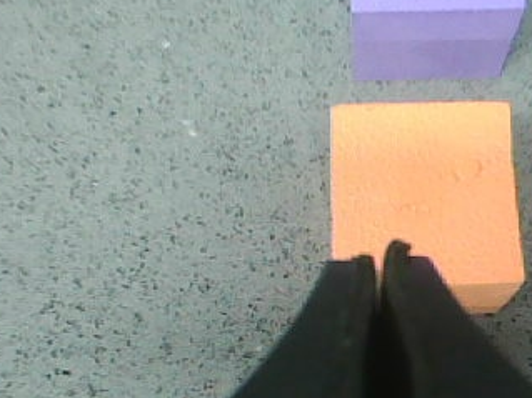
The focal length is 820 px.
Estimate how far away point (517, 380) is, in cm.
8.3
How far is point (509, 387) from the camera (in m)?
0.081
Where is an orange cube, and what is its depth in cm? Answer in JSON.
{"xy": [421, 172], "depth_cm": 25.9}
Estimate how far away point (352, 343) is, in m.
0.092
